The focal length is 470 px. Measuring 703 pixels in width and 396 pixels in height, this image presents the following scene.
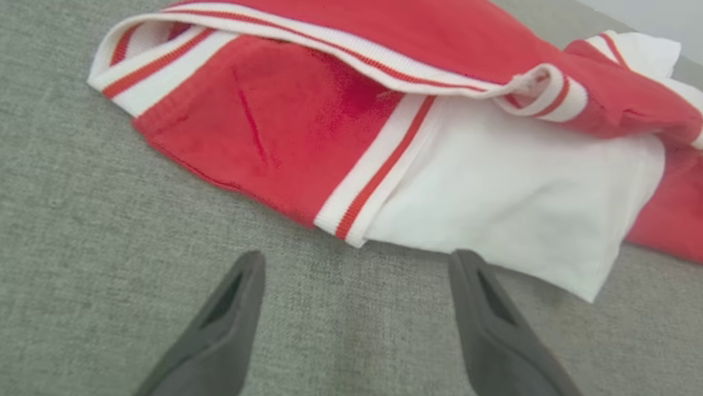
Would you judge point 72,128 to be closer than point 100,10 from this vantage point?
Yes

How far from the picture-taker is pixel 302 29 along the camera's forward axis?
0.489ft

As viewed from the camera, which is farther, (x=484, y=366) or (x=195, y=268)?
(x=195, y=268)

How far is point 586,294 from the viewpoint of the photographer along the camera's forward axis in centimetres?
15.6

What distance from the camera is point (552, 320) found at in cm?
16.5

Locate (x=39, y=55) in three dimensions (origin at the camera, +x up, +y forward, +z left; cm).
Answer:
(4.5, 14.7, 9.8)

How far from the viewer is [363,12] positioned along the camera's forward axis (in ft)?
0.536

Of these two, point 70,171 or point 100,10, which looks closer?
point 70,171

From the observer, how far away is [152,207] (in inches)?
5.23

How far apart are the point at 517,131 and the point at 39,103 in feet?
0.491

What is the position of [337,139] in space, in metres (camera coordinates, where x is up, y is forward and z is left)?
(0.019, 0.151, 0.004)

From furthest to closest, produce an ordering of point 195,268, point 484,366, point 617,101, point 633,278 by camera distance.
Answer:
point 633,278 → point 617,101 → point 195,268 → point 484,366

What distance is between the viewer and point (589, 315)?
0.567 ft

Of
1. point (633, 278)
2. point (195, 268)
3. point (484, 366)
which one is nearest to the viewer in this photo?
point (484, 366)

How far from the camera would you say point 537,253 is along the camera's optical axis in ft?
0.514

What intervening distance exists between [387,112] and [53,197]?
10.2cm

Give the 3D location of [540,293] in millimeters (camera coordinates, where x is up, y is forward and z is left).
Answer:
(-36, 169, -72)

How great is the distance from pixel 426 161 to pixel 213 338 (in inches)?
3.61

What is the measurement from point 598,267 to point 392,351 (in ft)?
0.261

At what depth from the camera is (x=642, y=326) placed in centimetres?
18.1

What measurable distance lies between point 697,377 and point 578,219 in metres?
0.097

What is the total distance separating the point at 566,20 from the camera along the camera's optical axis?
34.8cm

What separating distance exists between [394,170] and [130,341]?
0.290 ft
